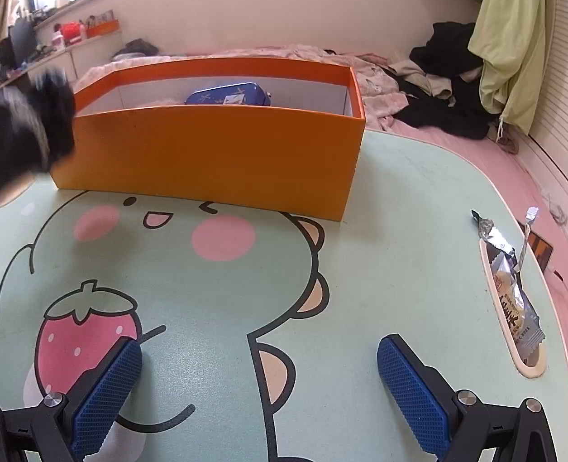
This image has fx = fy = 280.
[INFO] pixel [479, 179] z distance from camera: 22.8cm
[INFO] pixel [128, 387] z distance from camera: 8.3cm
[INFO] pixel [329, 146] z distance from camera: 13.5cm
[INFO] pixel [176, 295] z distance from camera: 12.6cm
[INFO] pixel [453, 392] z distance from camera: 6.2cm
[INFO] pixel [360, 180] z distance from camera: 20.2cm
